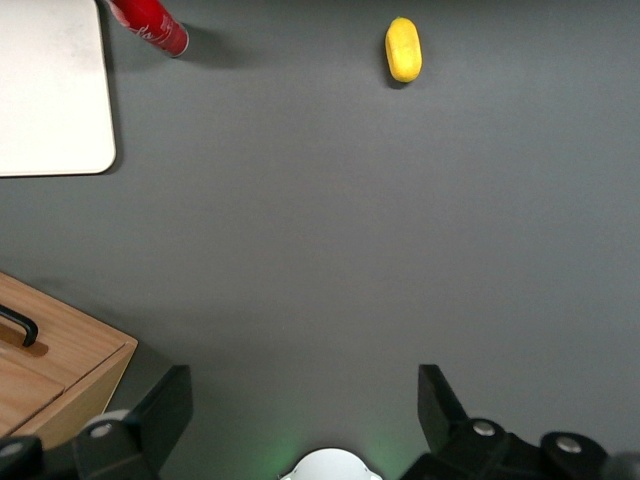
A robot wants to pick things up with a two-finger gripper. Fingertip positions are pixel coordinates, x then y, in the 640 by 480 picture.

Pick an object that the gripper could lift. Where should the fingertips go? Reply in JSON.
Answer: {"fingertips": [[379, 57], [423, 47]]}

